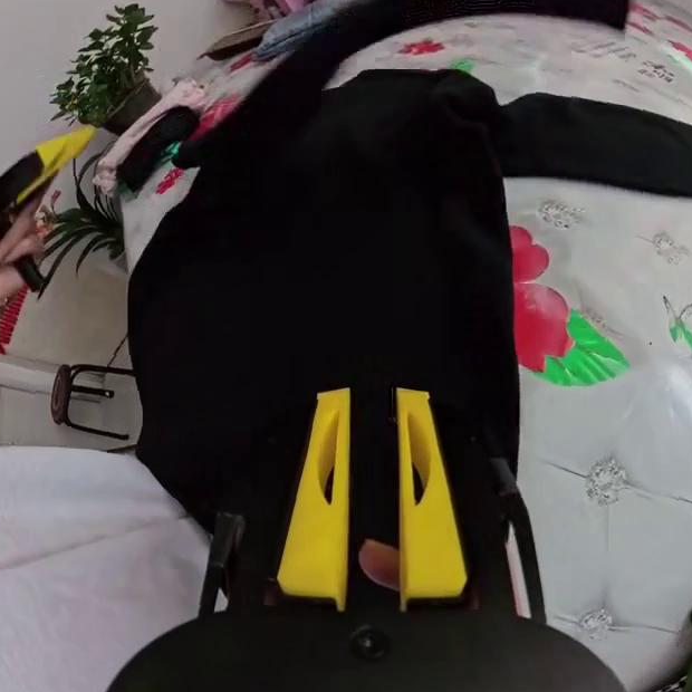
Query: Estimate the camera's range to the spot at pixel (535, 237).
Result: 253mm
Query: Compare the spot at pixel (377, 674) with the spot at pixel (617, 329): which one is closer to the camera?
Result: the spot at pixel (377, 674)
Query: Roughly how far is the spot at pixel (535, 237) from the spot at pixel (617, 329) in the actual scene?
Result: 111mm
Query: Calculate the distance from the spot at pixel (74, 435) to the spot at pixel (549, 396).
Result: 2344mm
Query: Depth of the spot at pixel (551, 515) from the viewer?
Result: 177mm
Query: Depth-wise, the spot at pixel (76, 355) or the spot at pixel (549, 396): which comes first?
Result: the spot at pixel (549, 396)
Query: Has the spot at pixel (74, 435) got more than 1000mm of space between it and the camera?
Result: yes
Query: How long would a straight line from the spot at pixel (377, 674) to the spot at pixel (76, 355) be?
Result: 2433mm
